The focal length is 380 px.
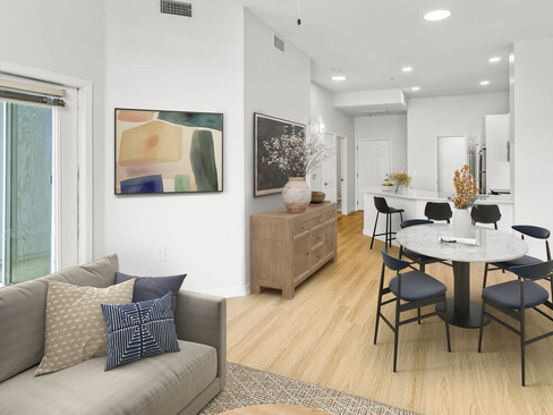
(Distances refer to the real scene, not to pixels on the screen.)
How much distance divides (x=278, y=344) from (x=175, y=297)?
105 centimetres

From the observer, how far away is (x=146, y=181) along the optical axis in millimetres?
3494

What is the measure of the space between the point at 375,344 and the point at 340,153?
6979 mm

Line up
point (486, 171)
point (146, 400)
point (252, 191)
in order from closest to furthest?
point (146, 400) → point (252, 191) → point (486, 171)

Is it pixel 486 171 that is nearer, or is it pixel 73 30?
pixel 73 30

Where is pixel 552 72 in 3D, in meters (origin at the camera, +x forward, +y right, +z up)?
(4.31, 3.28, 1.61)

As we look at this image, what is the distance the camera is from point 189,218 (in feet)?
12.1

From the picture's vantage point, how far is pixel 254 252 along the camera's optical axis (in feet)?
12.9

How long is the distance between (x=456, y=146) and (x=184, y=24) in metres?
6.80

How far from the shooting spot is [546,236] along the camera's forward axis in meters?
3.12

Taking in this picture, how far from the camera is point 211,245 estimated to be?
3788mm

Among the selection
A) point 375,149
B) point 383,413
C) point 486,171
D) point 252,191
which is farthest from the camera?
point 375,149

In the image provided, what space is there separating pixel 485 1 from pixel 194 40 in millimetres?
2821

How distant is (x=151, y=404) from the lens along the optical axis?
1625 millimetres

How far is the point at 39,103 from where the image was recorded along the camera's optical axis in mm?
2871

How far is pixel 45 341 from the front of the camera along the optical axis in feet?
5.92

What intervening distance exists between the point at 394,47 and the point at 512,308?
3.79 m

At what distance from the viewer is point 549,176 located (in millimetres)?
4384

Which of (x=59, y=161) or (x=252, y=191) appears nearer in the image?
(x=59, y=161)

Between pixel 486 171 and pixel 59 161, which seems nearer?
pixel 59 161

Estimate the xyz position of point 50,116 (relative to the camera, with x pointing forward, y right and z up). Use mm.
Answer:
(3010, -1758, 711)

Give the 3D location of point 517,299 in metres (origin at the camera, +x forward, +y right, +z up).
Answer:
(2.35, 1.55, -0.60)

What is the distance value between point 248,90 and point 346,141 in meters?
5.85
